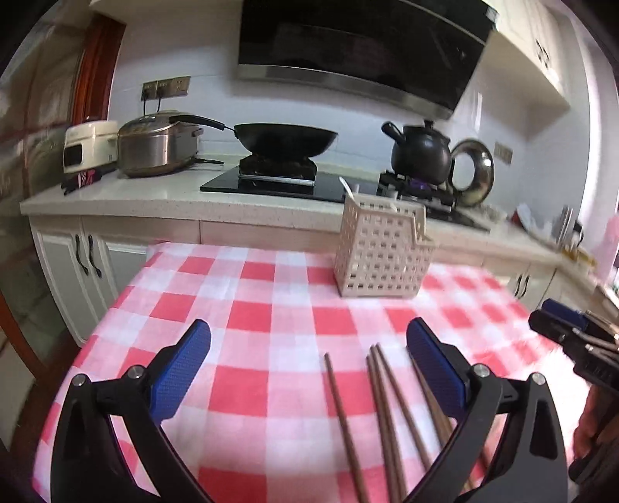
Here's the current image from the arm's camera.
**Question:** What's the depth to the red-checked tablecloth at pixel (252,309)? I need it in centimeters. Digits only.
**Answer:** 31.7

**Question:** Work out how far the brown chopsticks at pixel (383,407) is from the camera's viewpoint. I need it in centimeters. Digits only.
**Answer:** 19.8

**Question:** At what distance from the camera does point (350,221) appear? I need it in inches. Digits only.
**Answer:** 13.3

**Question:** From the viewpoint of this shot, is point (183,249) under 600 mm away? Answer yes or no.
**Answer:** Yes.

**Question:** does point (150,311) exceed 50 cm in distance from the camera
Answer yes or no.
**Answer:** No.

